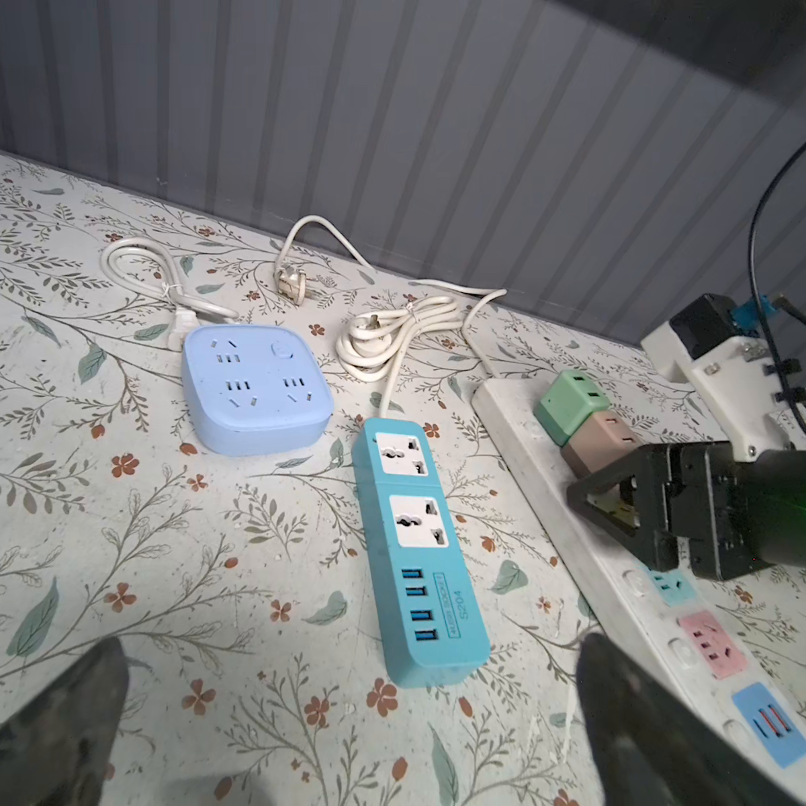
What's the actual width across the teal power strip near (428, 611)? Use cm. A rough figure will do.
6

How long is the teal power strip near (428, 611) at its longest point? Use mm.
159

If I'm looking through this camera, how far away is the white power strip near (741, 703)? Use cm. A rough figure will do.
26

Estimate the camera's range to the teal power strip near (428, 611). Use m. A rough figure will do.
0.25

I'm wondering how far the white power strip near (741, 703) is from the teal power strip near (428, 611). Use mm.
196

